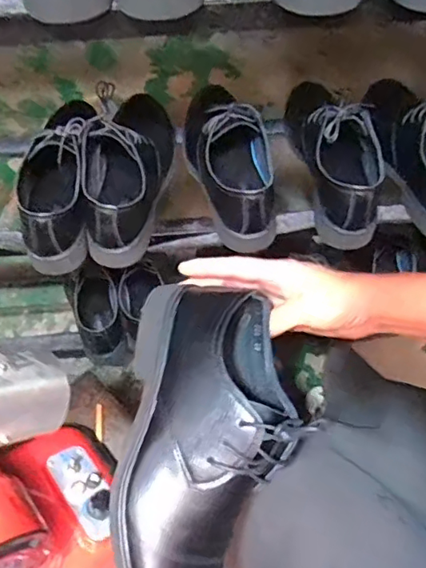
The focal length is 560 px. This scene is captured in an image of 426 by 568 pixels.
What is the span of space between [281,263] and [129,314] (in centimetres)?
50.5

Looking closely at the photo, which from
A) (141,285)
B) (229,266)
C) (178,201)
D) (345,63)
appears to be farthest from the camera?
(345,63)

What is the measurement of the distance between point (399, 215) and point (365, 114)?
0.14 meters

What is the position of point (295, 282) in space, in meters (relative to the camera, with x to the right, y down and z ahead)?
(0.065, -0.001, 0.439)

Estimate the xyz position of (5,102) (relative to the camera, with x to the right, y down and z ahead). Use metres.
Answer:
(-0.559, -0.489, 1.495)

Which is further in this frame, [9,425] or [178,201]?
[178,201]

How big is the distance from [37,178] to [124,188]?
111 mm

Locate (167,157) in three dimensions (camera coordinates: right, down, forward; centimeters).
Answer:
(-6.1, -16.8, 73.9)

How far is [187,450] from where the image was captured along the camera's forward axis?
1.257 feet

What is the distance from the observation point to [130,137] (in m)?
0.68

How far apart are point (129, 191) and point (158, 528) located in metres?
0.46

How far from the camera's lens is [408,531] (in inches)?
18.92

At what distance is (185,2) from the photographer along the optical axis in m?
0.45

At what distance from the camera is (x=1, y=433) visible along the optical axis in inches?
13.08

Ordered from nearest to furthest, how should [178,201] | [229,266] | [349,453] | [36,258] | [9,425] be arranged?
1. [9,425]
2. [229,266]
3. [349,453]
4. [36,258]
5. [178,201]

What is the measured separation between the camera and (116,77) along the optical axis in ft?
5.05

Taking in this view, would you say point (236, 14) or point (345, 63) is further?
point (345, 63)

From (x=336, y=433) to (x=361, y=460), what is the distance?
0.03m

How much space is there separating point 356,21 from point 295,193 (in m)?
0.73

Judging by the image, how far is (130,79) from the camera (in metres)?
1.55

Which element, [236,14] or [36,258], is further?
[36,258]

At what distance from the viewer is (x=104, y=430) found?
0.69 m

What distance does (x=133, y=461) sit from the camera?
398 millimetres
